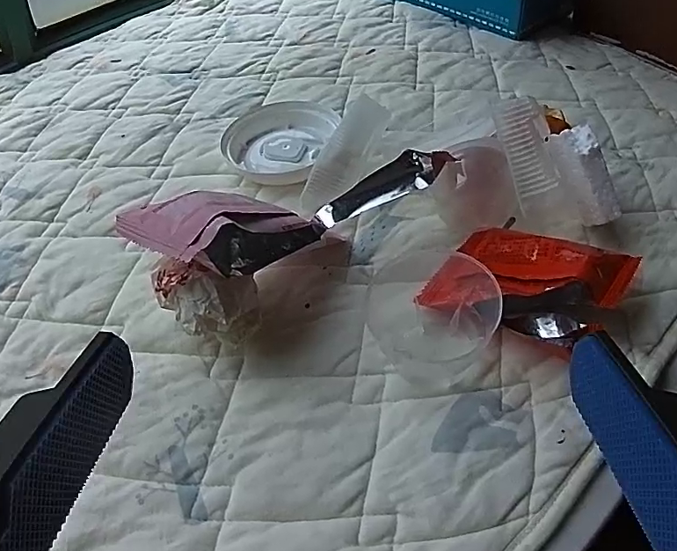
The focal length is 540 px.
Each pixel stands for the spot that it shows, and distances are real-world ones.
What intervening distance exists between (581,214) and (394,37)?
33.2 centimetres

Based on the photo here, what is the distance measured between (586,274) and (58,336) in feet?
1.00

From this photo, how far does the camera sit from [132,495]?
0.24 meters

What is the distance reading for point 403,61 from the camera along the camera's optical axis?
19.81 inches

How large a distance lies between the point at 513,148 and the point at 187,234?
0.20 meters

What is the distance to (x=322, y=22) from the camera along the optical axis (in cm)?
58.2

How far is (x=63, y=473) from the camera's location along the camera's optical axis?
0.273 feet

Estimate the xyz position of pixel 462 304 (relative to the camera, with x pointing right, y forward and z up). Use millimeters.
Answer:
(67, 290, -17)

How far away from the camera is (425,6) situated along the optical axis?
58.6 centimetres

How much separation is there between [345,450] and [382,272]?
0.385ft

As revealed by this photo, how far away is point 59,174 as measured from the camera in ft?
1.34

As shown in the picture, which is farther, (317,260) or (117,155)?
(117,155)

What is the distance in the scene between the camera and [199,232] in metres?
0.25

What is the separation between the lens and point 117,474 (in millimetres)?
246

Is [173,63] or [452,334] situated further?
[173,63]

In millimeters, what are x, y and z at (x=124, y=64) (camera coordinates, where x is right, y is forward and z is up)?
(-241, 536, 227)

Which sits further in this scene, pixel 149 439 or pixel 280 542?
pixel 149 439

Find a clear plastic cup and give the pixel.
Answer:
(440,321)
